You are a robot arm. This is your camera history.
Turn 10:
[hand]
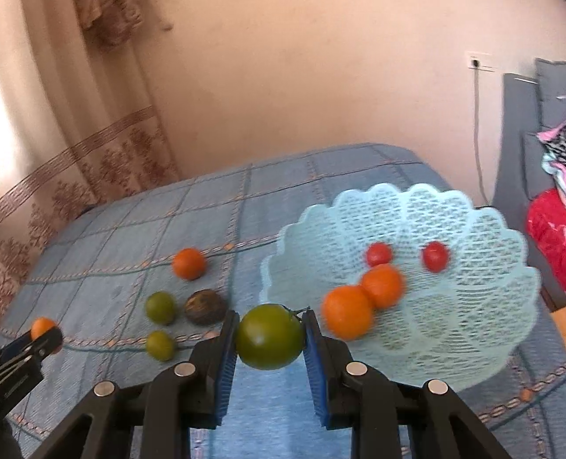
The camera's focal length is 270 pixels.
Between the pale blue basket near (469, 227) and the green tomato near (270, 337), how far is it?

~0.222 m.

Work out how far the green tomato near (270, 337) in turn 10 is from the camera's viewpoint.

~0.098 m.

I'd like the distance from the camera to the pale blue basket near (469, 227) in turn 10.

~0.214 m.

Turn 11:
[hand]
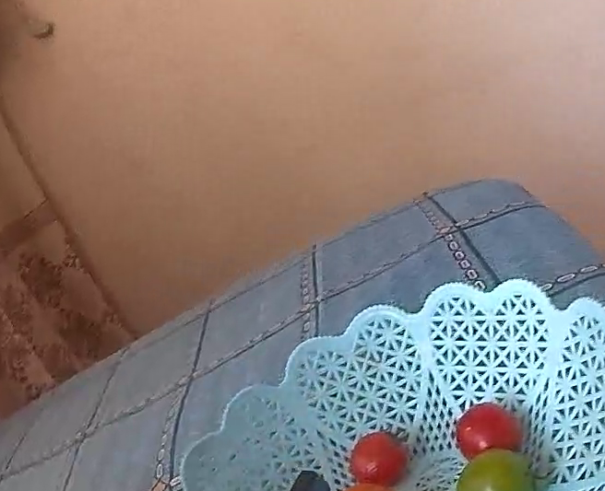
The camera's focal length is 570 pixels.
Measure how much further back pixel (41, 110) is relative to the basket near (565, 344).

~0.962 m.

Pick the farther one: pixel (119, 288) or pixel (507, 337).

Pixel (119, 288).

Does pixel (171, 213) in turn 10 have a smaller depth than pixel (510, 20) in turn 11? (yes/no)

Yes.

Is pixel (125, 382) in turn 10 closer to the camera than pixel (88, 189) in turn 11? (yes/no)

Yes.

